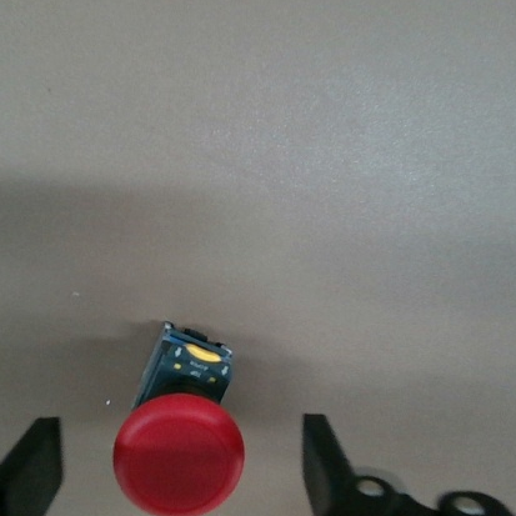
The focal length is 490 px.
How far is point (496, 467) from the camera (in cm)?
22.7
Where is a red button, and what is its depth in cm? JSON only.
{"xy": [178, 454], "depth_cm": 13.7}
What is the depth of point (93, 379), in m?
0.209
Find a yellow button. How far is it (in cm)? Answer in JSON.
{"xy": [194, 350], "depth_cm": 17.4}
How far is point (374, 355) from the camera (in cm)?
21.5
